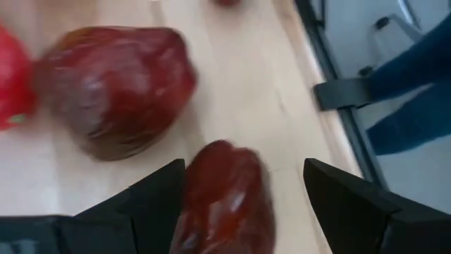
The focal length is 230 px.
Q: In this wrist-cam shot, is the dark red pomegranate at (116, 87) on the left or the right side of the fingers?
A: left
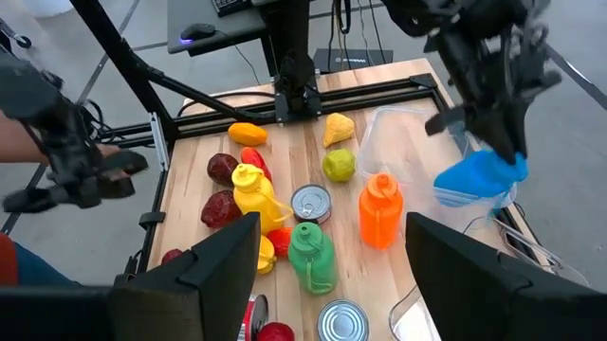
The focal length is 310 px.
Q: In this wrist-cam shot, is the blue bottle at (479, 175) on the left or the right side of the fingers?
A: right
